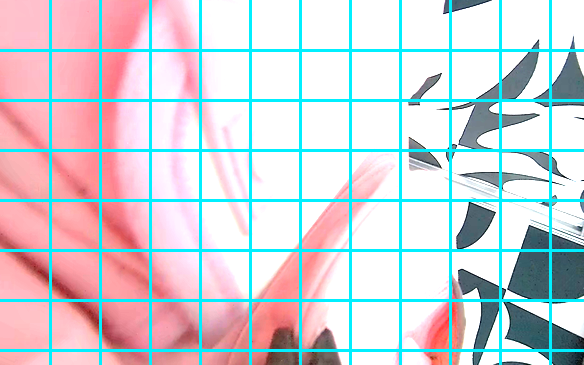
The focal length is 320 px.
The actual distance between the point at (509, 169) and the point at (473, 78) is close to 9.9 inches.
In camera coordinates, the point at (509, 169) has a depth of 21.4 inches.
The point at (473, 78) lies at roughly 14.6 inches from the camera.
